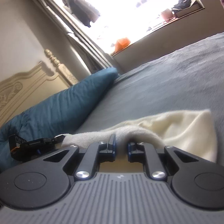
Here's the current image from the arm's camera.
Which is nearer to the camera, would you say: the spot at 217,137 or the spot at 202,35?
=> The spot at 217,137
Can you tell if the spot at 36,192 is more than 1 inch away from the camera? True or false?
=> True
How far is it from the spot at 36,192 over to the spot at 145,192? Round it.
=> 2 inches
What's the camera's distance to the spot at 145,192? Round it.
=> 2 inches
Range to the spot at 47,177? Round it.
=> 2 inches
